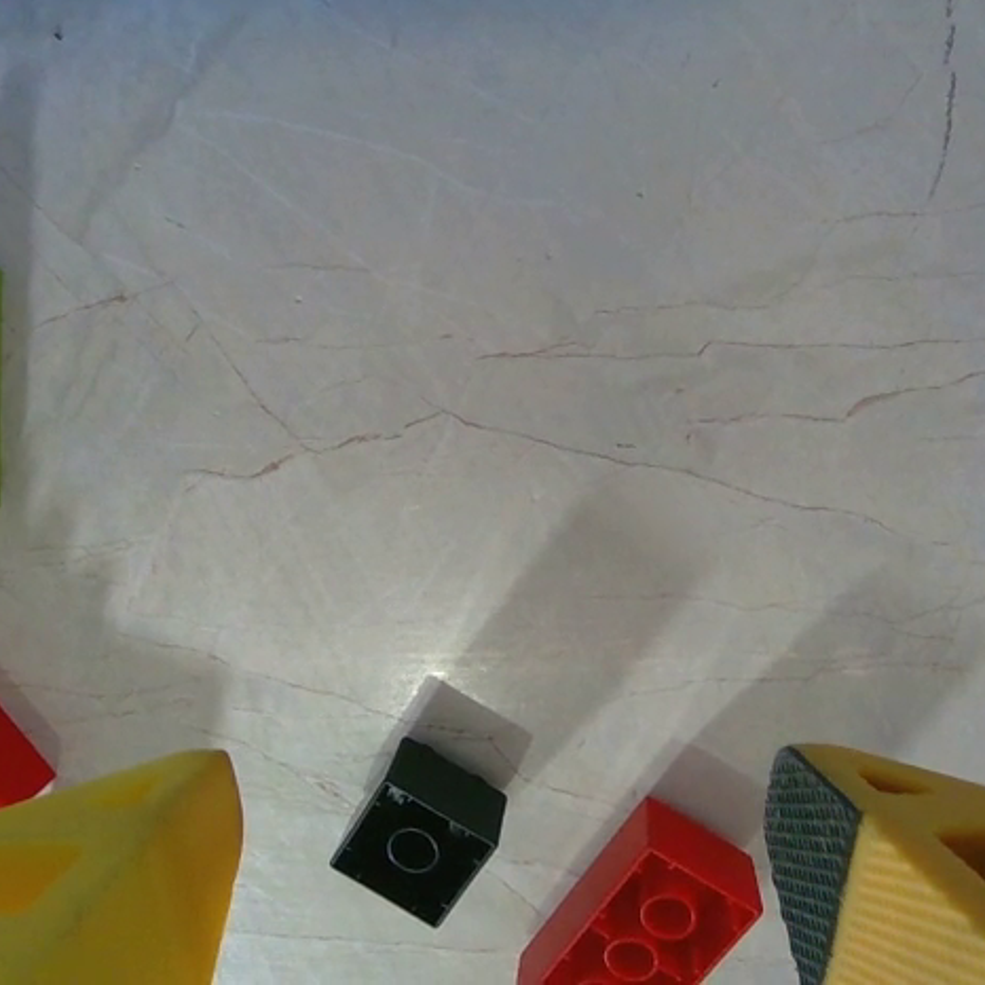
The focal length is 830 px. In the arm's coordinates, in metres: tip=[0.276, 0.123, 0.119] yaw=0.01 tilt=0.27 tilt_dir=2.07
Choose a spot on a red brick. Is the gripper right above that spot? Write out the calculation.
Red brick: pixel (641, 901)
Going straight down, the gripper lands at: (560, 526)
Gap right in the picture ≈ 0.021 m
Gap up in the picture ≈ -0.089 m
Picture right, in the arm's axes = (cos(yaw), sin(yaw)) = (cos(0.01), sin(0.01)) = (1.000, 0.010)
Picture up, in the arm's axes = (-sin(yaw), cos(yaw)) = (-0.010, 1.000)
Move = gap right × picture right + gap up × picture up = 0.021 × (1.000, 0.010) + (-0.089) × (-0.010, 1.000) = (0.022, -0.089) m
New position = tip + move = (0.276, 0.123) + (0.022, -0.089) = (0.298, 0.034) m
Length of the move = √(0.022² + (-0.089)²) = 0.092 m
Lined up (within 0.02 m)? 0.092 ≥ 0.02, so no
